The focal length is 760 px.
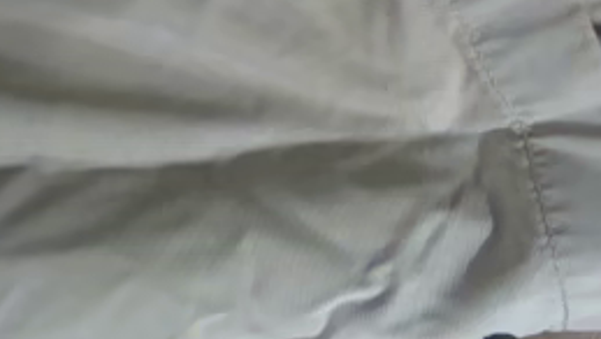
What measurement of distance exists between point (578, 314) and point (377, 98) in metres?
0.084

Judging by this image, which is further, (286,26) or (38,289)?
(38,289)

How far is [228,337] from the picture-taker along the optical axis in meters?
0.240

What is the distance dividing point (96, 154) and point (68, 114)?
1.5 cm

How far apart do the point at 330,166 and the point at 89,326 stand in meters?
0.093

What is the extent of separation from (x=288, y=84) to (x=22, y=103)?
0.273 feet

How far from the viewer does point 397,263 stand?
227 mm

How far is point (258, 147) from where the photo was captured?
230 mm

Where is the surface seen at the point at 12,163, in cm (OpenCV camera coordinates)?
(-9.2, -0.2, 23.4)

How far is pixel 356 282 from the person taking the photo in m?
0.229

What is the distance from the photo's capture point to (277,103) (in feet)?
0.738

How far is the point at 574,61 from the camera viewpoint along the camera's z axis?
0.209m

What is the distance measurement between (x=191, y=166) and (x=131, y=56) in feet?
0.125

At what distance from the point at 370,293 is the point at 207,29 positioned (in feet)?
0.300

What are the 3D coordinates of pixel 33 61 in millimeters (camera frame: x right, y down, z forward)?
(-83, -33, 225)

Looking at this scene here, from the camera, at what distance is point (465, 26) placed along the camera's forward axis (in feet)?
0.685

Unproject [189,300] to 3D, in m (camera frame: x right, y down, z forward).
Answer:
(-0.035, 0.040, 0.235)

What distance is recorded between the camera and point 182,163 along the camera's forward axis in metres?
0.232

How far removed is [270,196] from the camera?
22.9 cm
